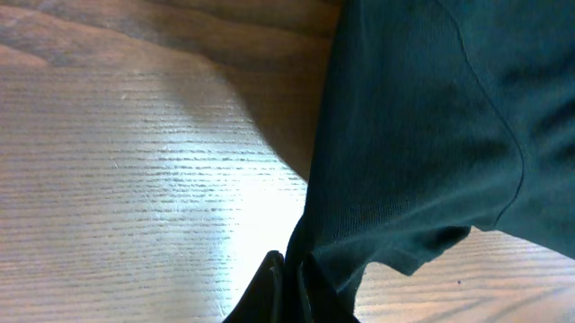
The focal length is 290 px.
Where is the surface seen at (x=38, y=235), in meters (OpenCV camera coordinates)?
(-0.131, 0.038, 0.150)

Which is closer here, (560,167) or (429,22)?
(429,22)

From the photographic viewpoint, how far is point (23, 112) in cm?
12.7

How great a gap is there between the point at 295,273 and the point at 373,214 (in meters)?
0.087

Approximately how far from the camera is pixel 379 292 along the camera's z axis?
21.5 cm

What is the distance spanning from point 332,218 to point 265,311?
0.322 ft

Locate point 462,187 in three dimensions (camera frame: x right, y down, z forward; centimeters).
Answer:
(10.5, 1.6, 17.7)

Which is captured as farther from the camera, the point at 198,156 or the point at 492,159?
the point at 492,159

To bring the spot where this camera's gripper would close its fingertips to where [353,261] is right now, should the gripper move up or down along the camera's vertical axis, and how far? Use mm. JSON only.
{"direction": "down", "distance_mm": 28}

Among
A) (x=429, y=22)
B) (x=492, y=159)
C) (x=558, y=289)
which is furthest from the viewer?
(x=558, y=289)

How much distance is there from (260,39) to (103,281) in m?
0.161

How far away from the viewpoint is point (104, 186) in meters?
0.147

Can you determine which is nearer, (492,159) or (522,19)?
(522,19)

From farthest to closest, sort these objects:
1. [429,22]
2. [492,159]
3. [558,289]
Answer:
[558,289], [492,159], [429,22]

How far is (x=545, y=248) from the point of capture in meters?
0.233

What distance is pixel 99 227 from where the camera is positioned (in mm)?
155

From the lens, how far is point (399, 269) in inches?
8.21

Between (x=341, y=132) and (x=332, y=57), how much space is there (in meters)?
0.039

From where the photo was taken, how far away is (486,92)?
168 mm

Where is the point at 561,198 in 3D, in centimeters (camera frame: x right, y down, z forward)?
(19.4, 2.7, 20.6)

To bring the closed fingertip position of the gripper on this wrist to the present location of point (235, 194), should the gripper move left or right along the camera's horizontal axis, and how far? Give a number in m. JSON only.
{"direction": "left", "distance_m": 0.029}

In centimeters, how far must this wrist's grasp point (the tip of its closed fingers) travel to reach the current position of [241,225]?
8.1

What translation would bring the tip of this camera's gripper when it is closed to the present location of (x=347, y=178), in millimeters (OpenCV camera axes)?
(32, -25, 64)

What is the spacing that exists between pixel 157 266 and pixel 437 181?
6.72 inches

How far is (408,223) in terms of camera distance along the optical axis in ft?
0.599

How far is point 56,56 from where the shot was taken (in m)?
0.122

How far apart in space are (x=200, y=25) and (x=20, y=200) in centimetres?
12.3
